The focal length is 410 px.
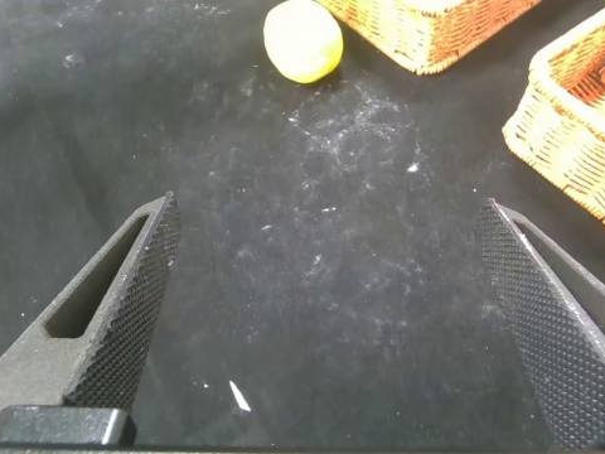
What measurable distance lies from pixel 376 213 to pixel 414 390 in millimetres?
127

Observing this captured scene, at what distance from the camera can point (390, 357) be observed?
0.266 m

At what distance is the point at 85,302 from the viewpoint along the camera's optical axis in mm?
89

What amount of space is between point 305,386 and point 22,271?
26.0 centimetres

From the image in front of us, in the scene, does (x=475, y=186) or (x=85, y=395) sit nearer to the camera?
(x=85, y=395)

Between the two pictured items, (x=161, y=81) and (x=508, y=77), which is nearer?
(x=508, y=77)

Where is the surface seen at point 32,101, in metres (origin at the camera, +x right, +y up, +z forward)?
(-0.290, 0.134, 0.433)

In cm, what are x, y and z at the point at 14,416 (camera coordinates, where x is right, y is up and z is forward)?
(-4.6, -3.0, 6.3)

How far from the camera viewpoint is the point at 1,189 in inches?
15.16

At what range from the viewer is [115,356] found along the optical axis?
0.274 feet

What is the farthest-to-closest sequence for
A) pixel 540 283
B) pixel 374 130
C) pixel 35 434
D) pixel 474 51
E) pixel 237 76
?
pixel 237 76, pixel 474 51, pixel 374 130, pixel 540 283, pixel 35 434

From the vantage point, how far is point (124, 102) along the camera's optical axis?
0.414 metres

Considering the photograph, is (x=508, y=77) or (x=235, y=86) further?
(x=235, y=86)

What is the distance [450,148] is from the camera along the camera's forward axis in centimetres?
33.0

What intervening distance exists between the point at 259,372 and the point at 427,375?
0.110 meters

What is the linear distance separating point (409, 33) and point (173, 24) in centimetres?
26.7

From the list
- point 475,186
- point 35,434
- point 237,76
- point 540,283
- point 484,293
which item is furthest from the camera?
point 237,76

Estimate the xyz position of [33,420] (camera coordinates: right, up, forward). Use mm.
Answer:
(-43, -31, 63)

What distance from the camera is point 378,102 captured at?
364 mm

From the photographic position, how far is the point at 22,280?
13.28 inches

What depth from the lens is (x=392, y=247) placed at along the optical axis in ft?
0.983

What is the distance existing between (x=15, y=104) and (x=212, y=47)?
0.221 metres

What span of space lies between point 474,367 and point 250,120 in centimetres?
27.2
